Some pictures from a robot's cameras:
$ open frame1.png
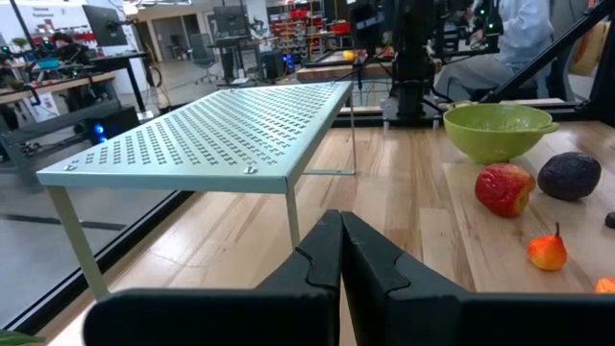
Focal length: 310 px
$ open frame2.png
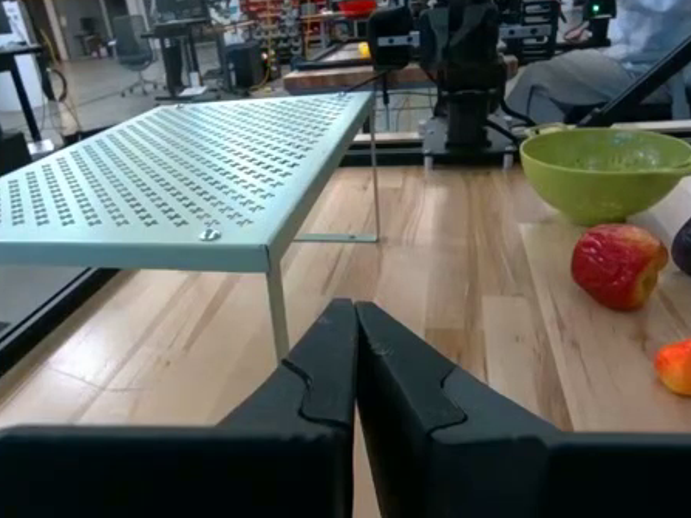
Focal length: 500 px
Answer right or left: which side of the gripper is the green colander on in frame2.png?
Right.
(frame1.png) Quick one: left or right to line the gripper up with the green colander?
Right.
